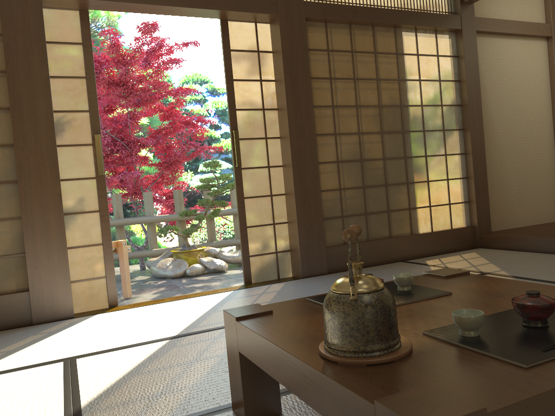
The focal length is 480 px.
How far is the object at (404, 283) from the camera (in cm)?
171.9
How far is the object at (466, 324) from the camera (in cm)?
116.8
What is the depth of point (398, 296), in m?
1.66
